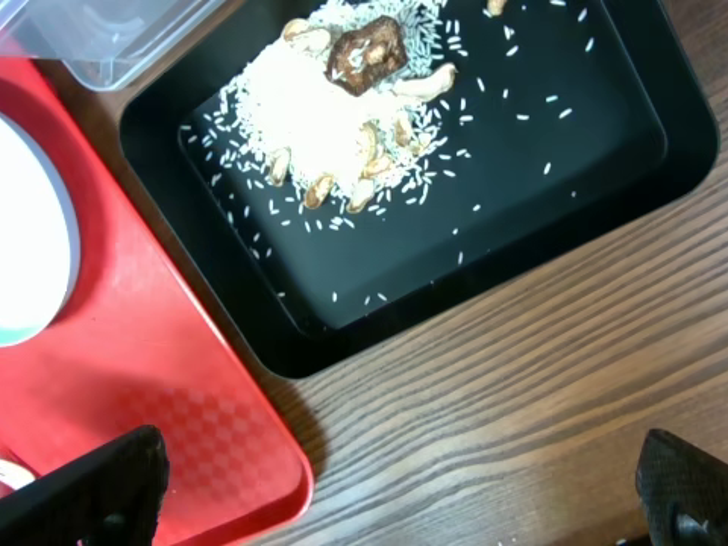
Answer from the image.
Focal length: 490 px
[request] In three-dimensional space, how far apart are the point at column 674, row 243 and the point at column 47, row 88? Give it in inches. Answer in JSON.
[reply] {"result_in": 15.3}
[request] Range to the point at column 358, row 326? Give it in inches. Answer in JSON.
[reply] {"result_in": 12.5}
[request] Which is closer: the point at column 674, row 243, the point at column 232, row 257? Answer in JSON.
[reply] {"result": "point at column 674, row 243"}
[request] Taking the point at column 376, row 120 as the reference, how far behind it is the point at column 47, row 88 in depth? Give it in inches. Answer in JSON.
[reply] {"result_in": 1.9}
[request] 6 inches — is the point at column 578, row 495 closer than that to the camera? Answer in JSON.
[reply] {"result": false}
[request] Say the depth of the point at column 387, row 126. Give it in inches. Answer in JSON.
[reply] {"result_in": 10.8}
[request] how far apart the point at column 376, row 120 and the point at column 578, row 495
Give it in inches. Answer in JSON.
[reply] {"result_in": 10.7}
